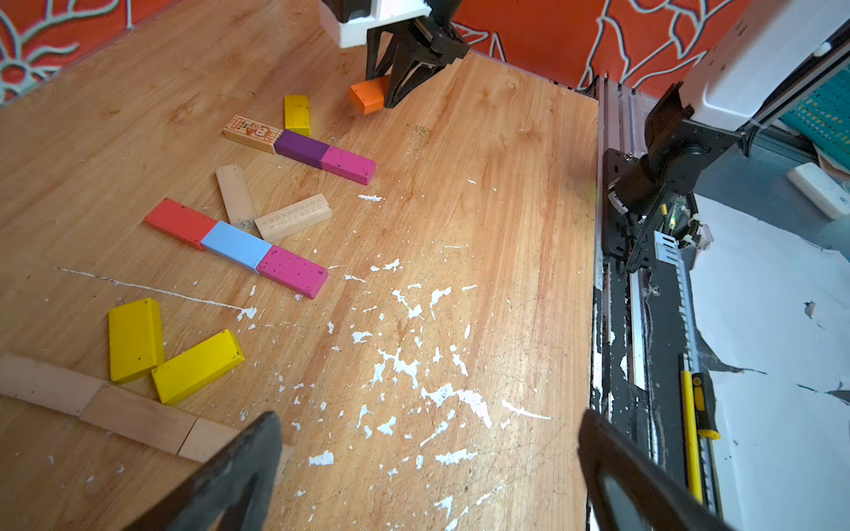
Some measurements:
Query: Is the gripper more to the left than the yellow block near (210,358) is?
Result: No
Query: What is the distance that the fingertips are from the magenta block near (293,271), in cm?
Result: About 24.2 centimeters
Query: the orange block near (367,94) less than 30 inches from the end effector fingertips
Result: Yes
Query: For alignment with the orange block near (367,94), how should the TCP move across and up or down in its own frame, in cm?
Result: 7.1 centimeters to the left, 8.9 centimeters up
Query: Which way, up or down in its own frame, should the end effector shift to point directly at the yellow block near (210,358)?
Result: Down
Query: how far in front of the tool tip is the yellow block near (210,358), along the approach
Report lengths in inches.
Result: About 4.9 inches
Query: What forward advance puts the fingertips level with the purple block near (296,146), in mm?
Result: About 323 millimeters
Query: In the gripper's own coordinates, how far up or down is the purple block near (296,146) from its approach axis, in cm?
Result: 3.5 centimeters up
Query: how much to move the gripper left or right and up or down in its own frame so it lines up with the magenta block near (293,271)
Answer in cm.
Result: 13.4 centimeters to the left, 5.7 centimeters down
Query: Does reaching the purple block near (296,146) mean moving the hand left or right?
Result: Left
